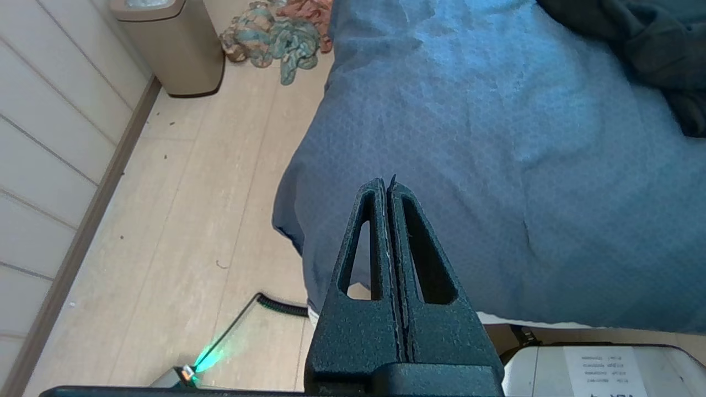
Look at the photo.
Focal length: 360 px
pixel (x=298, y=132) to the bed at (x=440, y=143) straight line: 90cm.
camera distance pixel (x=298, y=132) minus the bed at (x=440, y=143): 84cm.
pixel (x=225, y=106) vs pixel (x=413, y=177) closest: Pixel (x=413, y=177).
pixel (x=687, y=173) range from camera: 33cm.
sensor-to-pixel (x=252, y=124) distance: 119cm.
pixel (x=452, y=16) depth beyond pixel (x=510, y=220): 6cm.
